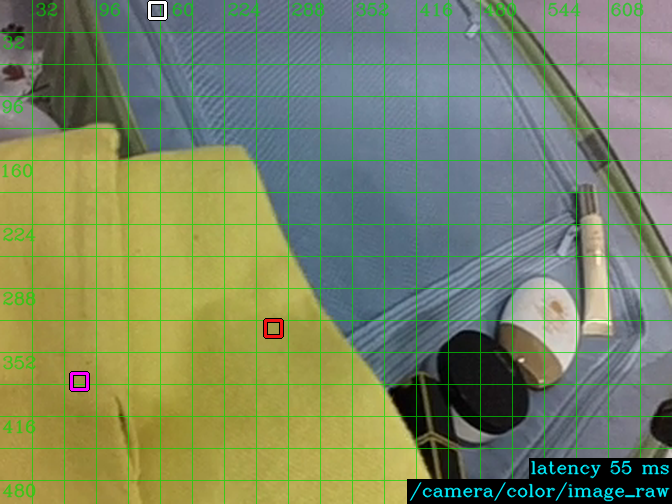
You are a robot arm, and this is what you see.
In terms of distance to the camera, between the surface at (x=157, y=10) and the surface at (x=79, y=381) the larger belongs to the surface at (x=157, y=10).
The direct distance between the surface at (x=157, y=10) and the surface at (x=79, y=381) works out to 21.1 centimeters.
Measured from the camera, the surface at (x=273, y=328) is 15.0 centimeters away.
